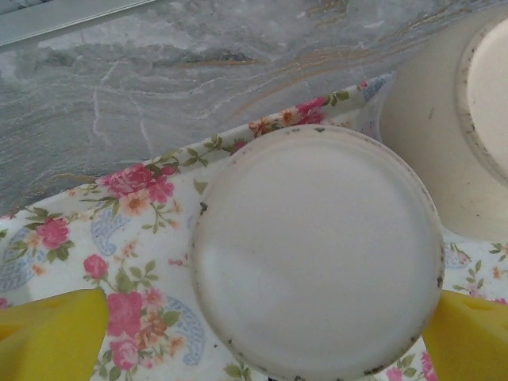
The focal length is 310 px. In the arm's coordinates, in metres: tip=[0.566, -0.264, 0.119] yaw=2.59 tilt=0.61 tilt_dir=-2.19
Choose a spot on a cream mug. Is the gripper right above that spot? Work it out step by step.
Cream mug: at (468, 112)
Spot straight below the gripper: (262, 308)
Error right in the picture ≈ 0.063 m
Error up in the picture ≈ 0.059 m
Picture right, in the arm's axes = (cos(yaw), sin(yaw)) = (cos(2.59), sin(2.59)) = (-0.852, 0.524)
Picture up, in the arm's axes = (-sin(yaw), cos(yaw)) = (-0.524, -0.852)
Move = error right · picture right + error up · picture up = 0.063 · (-0.852, 0.524) + 0.059 · (-0.524, -0.852) = (-0.085, -0.017) m
Target = tip + move = (0.566, -0.264) + (-0.085, -0.017) = (0.481, -0.281) m
Length of the move = √((-0.085)² + (-0.017)²) = 0.087 m
Lined up (within 0.02 m)? 0.087 ≥ 0.02, so no
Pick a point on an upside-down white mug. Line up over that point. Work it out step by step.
Upside-down white mug: at (317, 250)
Spot straight below the gripper: (262, 308)
Error right in the picture ≈ 0.014 m
Error up in the picture ≈ 0.018 m
Picture right, in the arm's axes = (cos(yaw), sin(yaw)) = (cos(2.59), sin(2.59)) = (-0.852, 0.524)
Picture up, in the arm's axes = (-sin(yaw), cos(yaw)) = (-0.524, -0.852)
Move = error right · picture right + error up · picture up = 0.014 · (-0.852, 0.524) + 0.018 · (-0.524, -0.852) = (-0.021, -0.008) m
Target = tip + move = (0.566, -0.264) + (-0.021, -0.008) = (0.545, -0.272) m
Length of the move = √((-0.021)² + (-0.008)²) = 0.022 m
Already lined up (within 0.02 m)? 0.022 ≥ 0.02, so no
